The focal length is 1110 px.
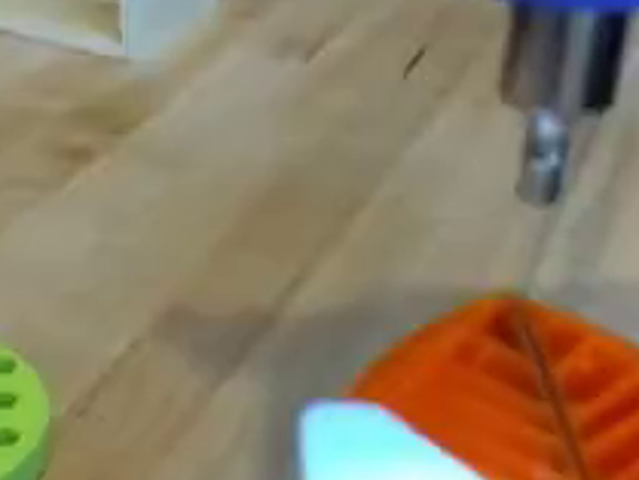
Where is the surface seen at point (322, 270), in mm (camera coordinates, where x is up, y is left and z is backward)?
(-14, -1, -499)

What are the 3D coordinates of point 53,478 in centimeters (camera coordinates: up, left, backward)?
(-8.2, 9.2, -37.9)

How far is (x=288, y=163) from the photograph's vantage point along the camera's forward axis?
0.58 meters

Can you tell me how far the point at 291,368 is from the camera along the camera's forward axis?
0.44 metres

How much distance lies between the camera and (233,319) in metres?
0.46

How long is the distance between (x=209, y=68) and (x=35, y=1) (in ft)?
0.39

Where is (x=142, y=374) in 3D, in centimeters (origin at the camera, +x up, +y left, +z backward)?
(-5.2, 6.9, -42.8)

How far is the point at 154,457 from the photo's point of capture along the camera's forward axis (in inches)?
15.43

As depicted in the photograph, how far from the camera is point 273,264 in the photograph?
0.50 m

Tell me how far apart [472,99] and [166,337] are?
285mm

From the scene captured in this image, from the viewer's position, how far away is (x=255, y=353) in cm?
44.5

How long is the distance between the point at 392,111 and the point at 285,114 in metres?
0.06

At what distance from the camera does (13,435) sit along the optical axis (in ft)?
1.21

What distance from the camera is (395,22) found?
751mm

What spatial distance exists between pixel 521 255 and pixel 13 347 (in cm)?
23.4

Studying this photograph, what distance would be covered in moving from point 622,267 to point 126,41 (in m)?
0.32

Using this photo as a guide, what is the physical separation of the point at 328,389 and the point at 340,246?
4.07 inches

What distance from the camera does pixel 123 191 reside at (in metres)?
0.54
